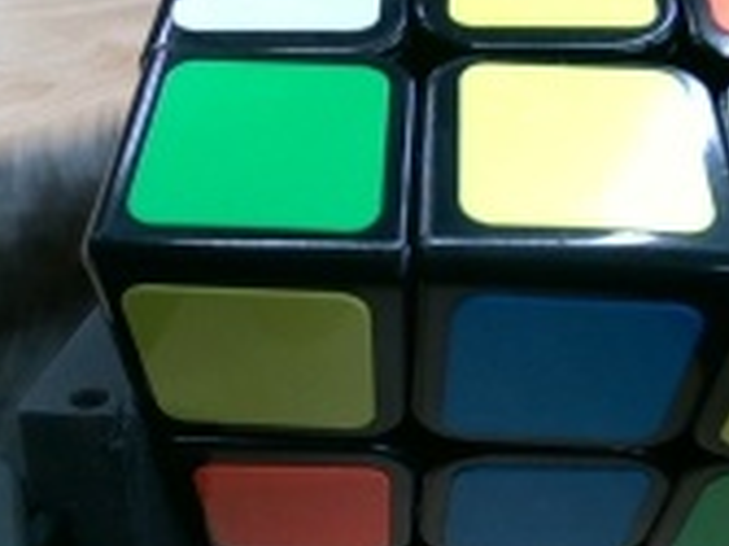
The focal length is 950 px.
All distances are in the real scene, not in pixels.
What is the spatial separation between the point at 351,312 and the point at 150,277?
0.044 feet

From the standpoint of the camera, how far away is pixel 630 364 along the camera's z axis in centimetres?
6.7

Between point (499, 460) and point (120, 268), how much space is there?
0.04 metres

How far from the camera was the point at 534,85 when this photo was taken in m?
0.07

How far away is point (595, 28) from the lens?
0.07m

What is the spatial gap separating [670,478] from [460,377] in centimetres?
2.3

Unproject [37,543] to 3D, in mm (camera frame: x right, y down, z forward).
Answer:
(-24, 20, 71)

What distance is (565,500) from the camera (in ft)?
0.27

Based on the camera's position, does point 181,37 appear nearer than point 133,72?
Yes

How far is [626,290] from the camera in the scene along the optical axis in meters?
0.06

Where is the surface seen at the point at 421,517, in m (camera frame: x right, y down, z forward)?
(0.005, 0.023, 0.086)

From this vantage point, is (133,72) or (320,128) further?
(133,72)

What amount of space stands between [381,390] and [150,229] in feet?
0.07

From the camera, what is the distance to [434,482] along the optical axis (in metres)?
0.08

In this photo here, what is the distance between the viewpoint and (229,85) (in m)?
0.07

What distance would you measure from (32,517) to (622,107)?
55 millimetres

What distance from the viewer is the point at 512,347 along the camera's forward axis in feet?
0.22

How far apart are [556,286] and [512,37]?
2.2 centimetres

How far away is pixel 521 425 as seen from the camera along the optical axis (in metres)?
0.07

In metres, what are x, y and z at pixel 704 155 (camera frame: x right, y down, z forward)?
(0.024, -0.008, 0.066)
